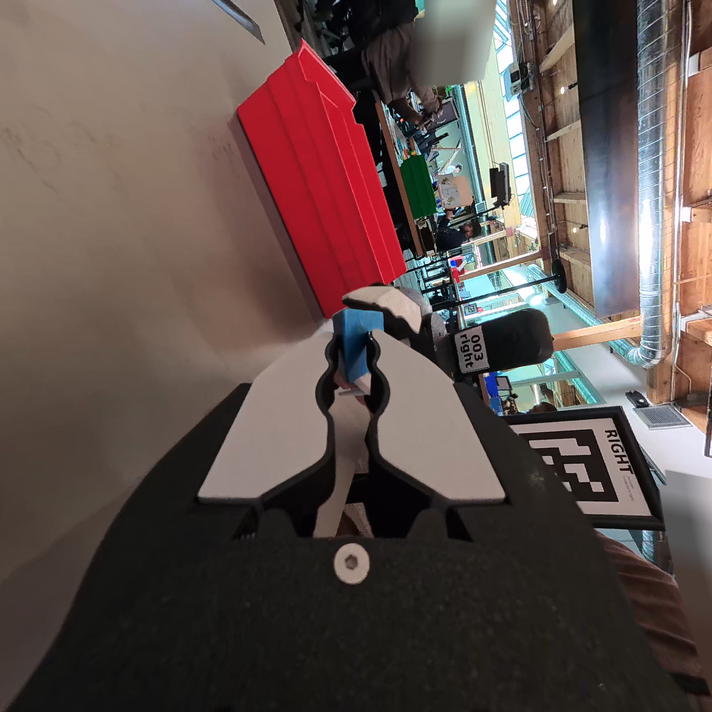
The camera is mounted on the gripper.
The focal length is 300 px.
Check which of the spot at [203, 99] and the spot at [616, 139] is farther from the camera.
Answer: spot at [616, 139]
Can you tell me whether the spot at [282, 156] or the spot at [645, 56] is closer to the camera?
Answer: spot at [282, 156]
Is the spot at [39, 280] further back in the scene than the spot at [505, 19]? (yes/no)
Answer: No
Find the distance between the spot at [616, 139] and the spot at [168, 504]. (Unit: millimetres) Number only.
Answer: 4697
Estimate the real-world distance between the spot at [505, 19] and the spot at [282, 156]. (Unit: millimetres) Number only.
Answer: 7463
